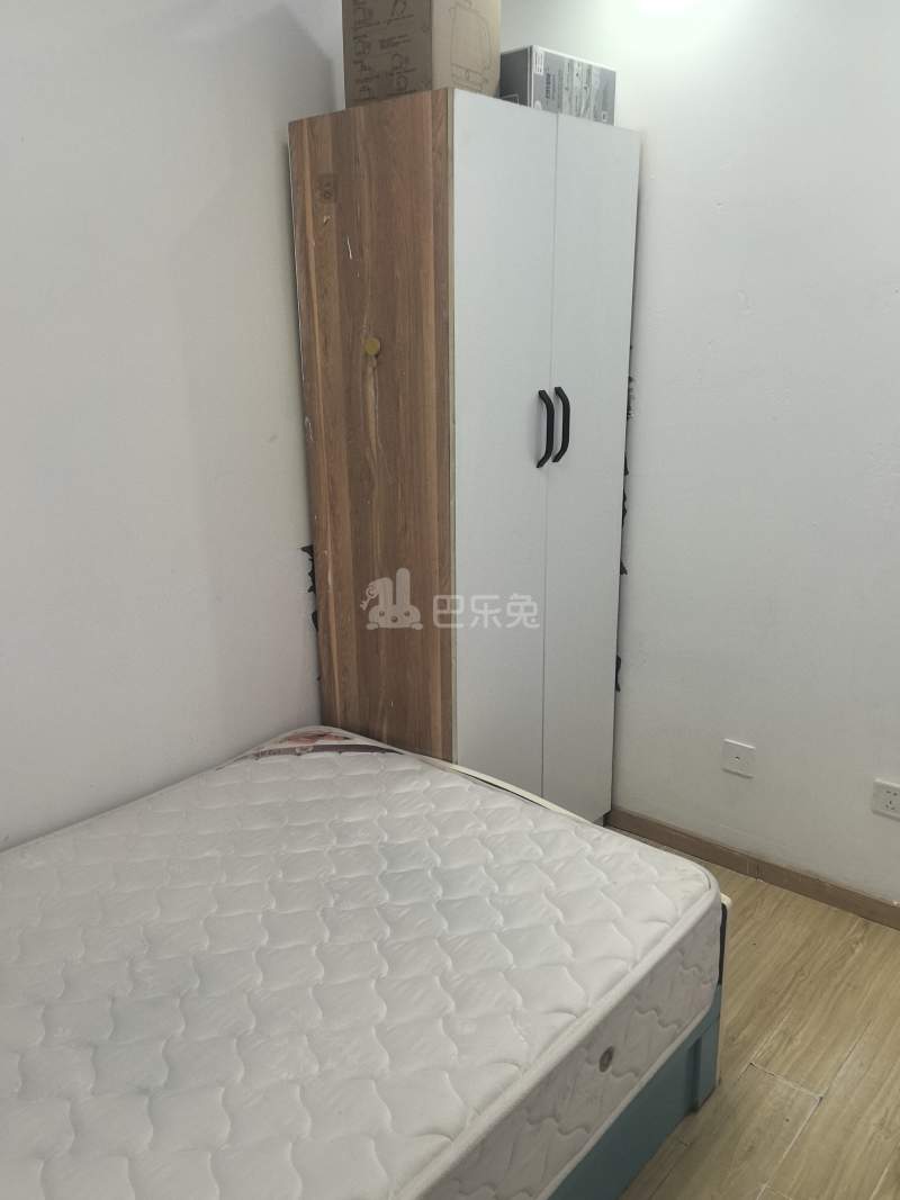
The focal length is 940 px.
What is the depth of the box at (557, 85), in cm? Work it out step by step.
Opposite edges: (499, 68), (615, 97)
Real size ≈ 27.7 cm
Apparent size = √((615 - 499)² + (97 - 68)²) = 120 px
Distance from the camera = focal length × real size / apparent size = 940 × 27.7 / 120 = 217.0 cm
